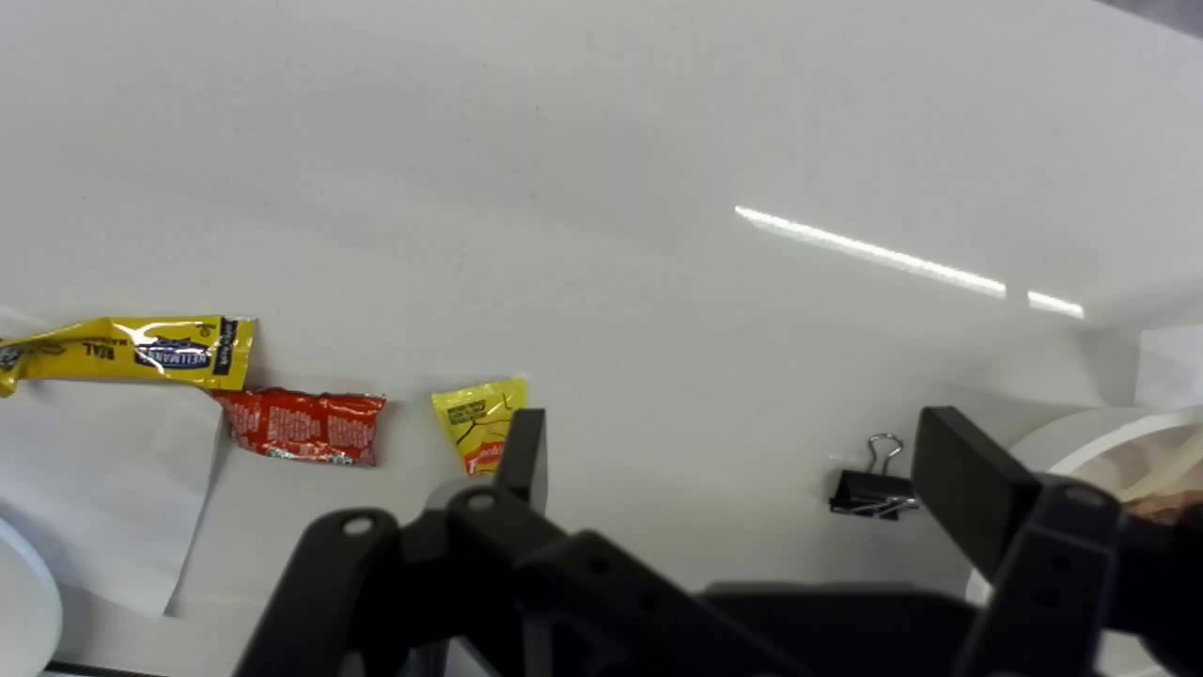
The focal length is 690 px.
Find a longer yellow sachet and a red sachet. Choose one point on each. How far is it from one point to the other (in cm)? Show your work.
Longer yellow sachet: at (179, 353), depth ~ 26.2 cm
Red sachet: at (304, 425), depth ~ 27.6 cm
Offset in the image plane ~ 5.1 cm
Depth offset = 27.6 - 26.2 = 1.4 cm
Total distance = sqrt(offset in the image plane**2 + depth offset**2) = sqrt(5.1**2 + 1.4**2) = 5.3 cm
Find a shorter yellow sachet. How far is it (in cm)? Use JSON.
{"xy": [477, 419], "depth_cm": 28.5}
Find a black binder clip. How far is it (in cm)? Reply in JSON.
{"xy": [873, 495], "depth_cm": 30.7}
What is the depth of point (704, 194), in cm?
26.4
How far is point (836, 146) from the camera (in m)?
0.260
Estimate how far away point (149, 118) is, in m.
0.242
